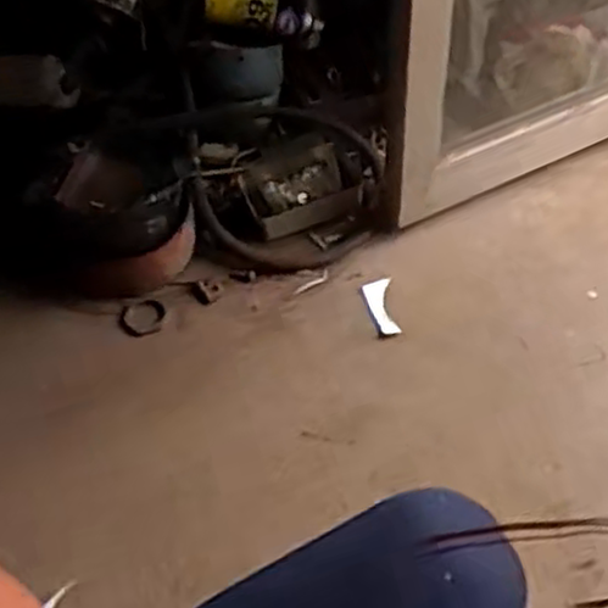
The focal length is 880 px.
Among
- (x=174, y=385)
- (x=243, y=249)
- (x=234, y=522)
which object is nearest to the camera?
(x=234, y=522)

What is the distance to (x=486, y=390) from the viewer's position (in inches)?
44.19

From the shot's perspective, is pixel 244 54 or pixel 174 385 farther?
pixel 244 54

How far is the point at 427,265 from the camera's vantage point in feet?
4.039

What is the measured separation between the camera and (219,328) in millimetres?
1210

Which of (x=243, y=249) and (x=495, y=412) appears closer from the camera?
(x=495, y=412)

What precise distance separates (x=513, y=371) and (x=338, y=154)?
421 mm

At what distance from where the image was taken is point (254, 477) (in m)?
1.071

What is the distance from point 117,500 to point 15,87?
0.682 metres

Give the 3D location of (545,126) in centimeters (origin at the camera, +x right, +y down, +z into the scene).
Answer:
(35.8, -26.3, 125.5)

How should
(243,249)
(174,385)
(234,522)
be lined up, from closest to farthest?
(234,522)
(174,385)
(243,249)

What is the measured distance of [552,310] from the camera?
1172 millimetres

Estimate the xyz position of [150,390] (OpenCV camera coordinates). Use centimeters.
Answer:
(-19.4, 10.7, 116.7)

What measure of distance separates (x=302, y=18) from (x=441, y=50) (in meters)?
0.323

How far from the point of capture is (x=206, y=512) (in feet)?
3.453

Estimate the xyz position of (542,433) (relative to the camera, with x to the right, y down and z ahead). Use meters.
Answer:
(0.294, 0.156, 1.082)

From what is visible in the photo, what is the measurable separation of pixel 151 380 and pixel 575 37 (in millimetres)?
808

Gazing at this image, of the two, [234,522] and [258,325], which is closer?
[234,522]

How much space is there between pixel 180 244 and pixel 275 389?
23.6 centimetres

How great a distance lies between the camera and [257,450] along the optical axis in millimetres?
1088

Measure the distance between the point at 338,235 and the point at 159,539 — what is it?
489 millimetres

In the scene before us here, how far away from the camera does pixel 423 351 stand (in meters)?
1.164

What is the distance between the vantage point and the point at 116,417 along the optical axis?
3.751 feet
